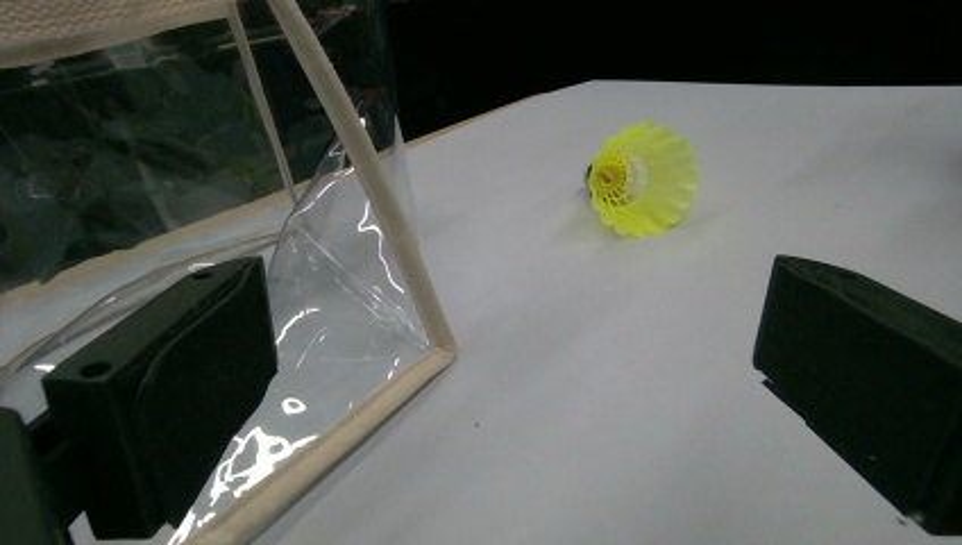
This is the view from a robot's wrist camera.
To fit around the shuttlecock @ (643, 178), the fingers should spread sixty-two millimetres.
